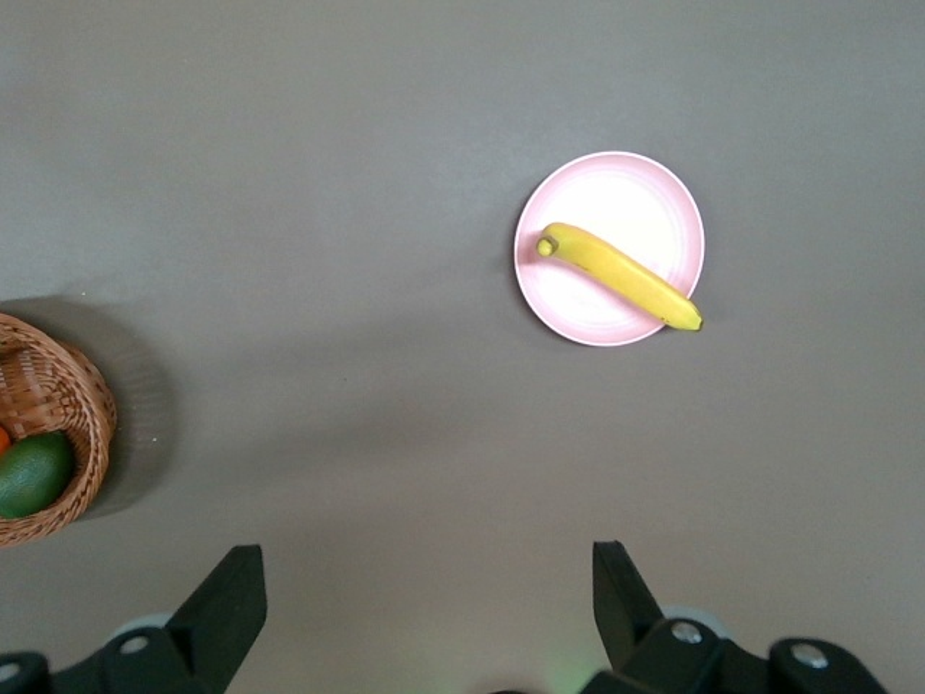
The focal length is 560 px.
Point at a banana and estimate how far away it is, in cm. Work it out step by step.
Position in the image: (564, 242)
Endpoints: (543, 231), (701, 318)
Size in pixels = √((701 − 543)² + (318 − 231)²) = 180 px
True size ≈ 18.1 cm
Distance from the camera = focal length × true size / size in pixels = 560 × 18.1 / 180 = 56.3 cm
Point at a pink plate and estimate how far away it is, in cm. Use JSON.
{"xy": [622, 195], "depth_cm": 57.9}
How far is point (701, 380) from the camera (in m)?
0.627
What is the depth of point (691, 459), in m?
0.644
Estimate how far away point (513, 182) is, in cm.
58.0
